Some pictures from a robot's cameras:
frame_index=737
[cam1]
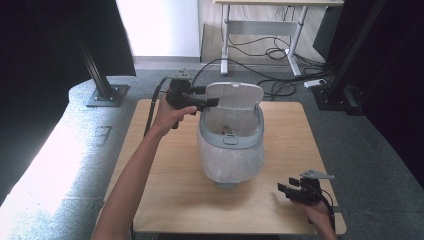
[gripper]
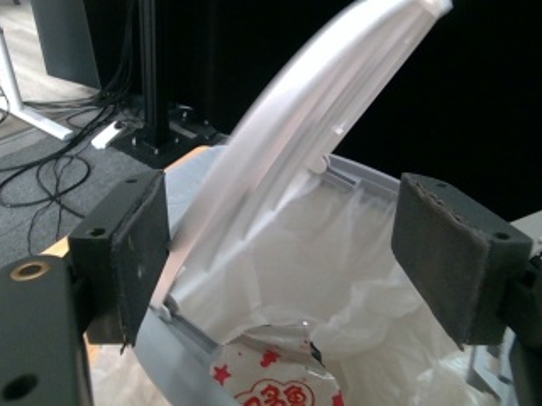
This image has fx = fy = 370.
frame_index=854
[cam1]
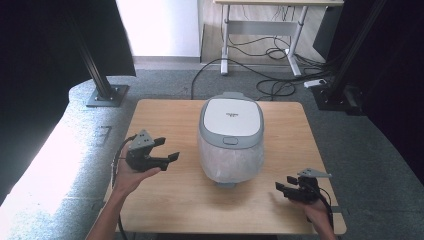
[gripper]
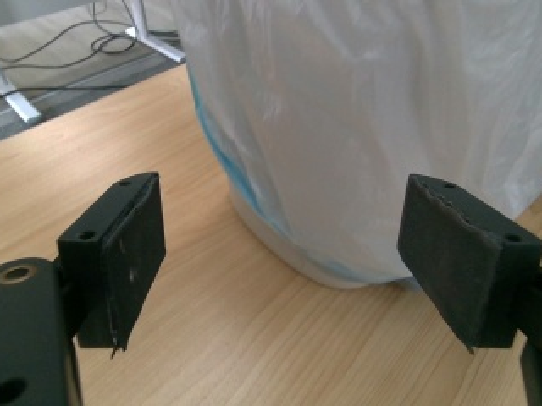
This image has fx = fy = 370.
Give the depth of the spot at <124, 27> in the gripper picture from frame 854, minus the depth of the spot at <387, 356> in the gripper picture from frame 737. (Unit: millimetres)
1821
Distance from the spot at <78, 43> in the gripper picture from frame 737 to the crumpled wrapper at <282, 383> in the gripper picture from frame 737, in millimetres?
1851
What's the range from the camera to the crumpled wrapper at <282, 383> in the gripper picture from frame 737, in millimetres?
257
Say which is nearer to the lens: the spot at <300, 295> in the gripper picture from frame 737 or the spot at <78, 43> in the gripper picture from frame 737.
spot at <300, 295> in the gripper picture from frame 737
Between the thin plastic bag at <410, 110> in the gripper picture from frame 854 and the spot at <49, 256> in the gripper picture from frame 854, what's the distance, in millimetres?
313
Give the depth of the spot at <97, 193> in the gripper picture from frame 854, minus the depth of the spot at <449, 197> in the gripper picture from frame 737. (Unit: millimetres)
283
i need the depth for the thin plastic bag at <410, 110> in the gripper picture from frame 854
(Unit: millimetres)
160
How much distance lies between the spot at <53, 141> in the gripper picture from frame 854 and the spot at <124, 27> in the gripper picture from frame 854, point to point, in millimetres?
2003
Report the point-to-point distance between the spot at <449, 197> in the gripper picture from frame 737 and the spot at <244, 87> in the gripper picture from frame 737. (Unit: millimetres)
1554
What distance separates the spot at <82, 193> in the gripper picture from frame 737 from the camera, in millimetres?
1415
